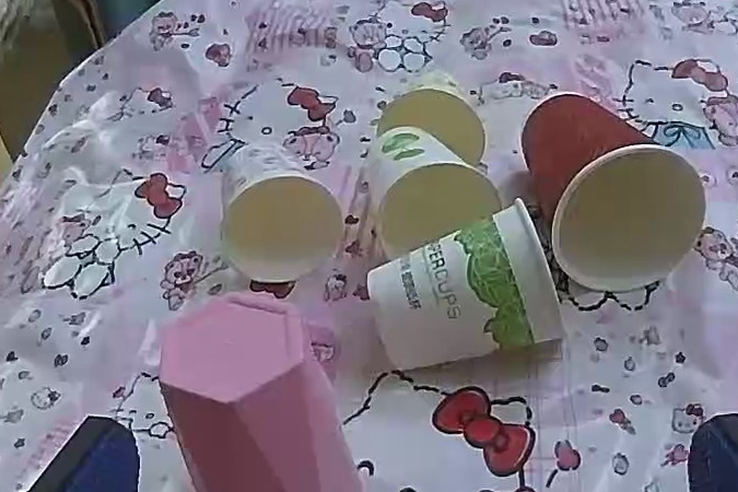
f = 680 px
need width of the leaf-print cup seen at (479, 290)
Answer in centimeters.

To fit around the leaf-print cup seen at (479, 290), the fingers should spread 5.7 cm.

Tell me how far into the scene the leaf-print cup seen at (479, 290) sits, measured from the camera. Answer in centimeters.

The camera depth at the leaf-print cup seen at (479, 290) is 29.7 cm.

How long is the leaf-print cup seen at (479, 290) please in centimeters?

In real life, the leaf-print cup seen at (479, 290) is about 8.1 cm long.

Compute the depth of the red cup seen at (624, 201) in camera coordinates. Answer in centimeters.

The distance from the camera to the red cup seen at (624, 201) is 33.2 cm.

